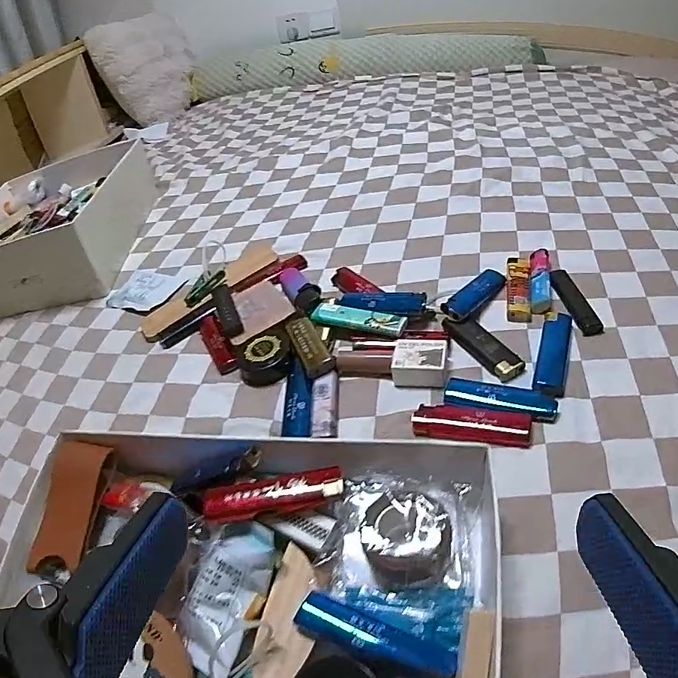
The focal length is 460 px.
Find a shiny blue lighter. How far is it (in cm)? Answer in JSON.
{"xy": [461, 391], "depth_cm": 32.7}
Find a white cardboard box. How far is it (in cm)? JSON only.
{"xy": [70, 262], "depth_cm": 46.4}
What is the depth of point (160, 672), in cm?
18.5
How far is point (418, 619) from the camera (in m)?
0.204
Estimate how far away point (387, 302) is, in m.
0.388
